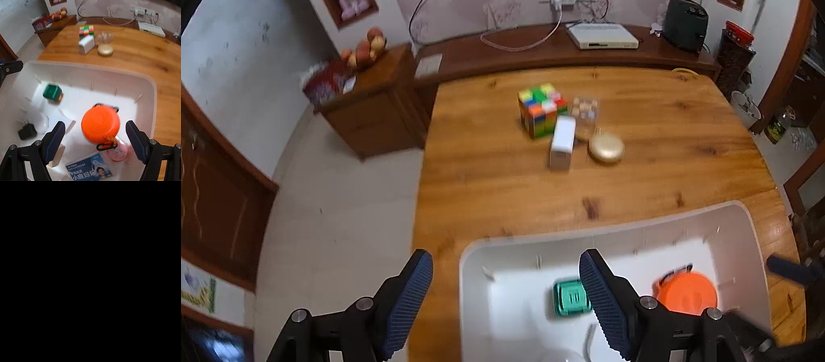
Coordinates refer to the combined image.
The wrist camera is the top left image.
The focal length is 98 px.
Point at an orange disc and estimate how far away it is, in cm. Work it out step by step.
Pixel: (100, 125)
Edge pixels: (81, 125), (120, 122)
Size in the image = sqrt((120 - 81)^2 + (125 - 122)^2) = 39 px
Actual size: about 7.1 cm
Distance from the camera = focal length * actual size / size in the image = 98 * 7.1 / 39 = 17.8 cm
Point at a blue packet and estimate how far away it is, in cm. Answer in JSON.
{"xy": [89, 173], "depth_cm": 13.3}
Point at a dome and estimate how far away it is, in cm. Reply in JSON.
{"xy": [40, 124], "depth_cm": 20.1}
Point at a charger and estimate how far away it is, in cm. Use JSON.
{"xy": [26, 131], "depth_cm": 19.0}
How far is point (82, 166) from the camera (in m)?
0.140
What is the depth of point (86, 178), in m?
0.131
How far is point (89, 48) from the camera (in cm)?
30.2
